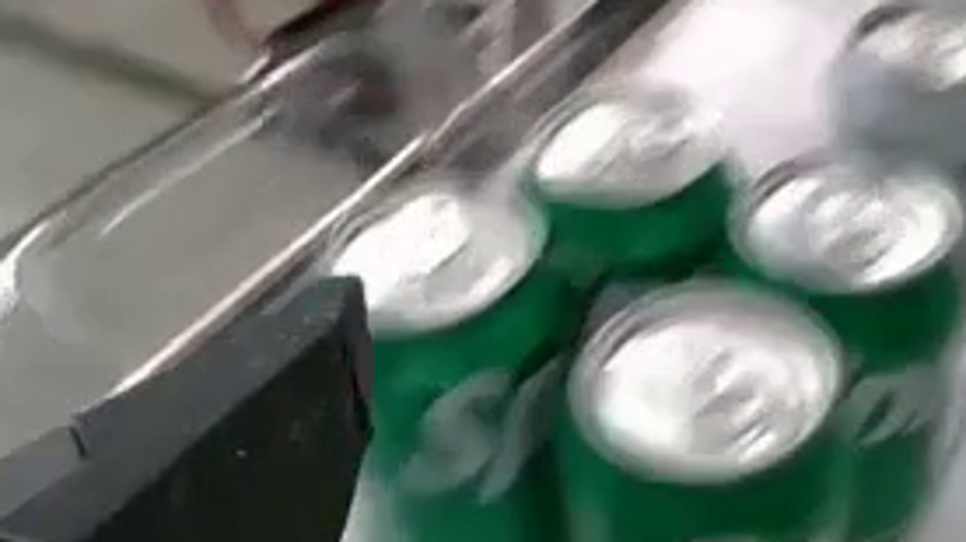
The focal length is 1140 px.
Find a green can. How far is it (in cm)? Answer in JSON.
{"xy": [474, 323], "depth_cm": 26.8}
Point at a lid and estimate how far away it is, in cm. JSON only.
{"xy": [708, 375], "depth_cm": 24.5}
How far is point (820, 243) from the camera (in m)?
0.28
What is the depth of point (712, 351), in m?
0.25
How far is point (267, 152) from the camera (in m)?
0.40
